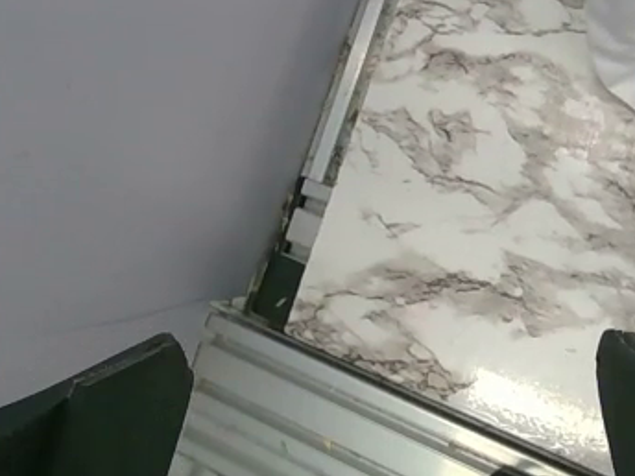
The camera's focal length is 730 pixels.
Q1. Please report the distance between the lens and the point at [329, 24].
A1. 0.428 m.

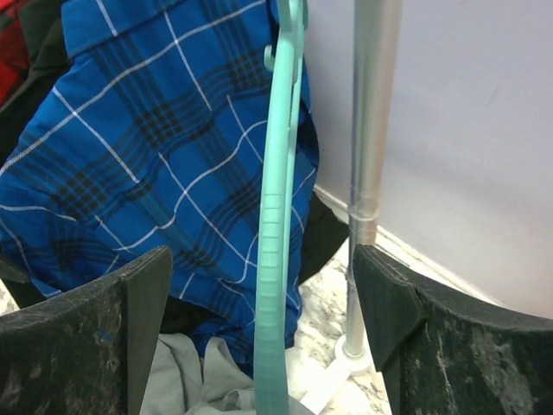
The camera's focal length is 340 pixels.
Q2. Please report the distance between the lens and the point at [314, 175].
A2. 0.558 m.

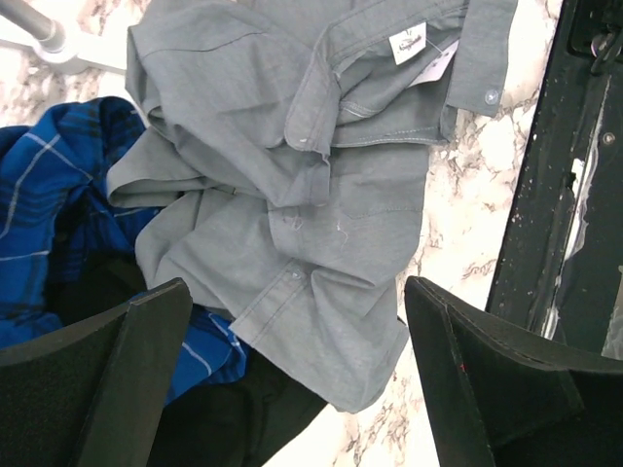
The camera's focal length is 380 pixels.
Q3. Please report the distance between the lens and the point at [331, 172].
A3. 0.347 m.

